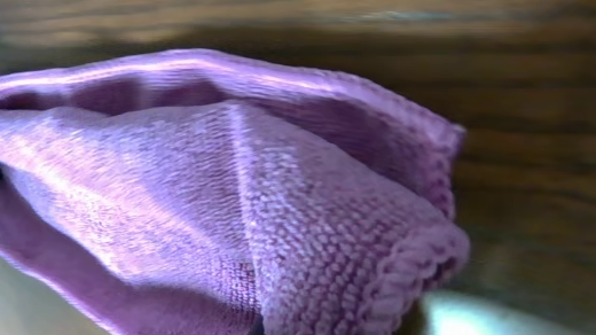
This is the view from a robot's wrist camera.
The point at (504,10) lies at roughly 6.1 cm from the camera.
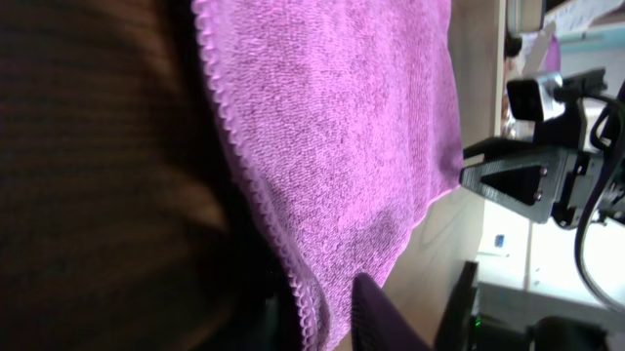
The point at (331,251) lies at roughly 13.1 cm from the camera.
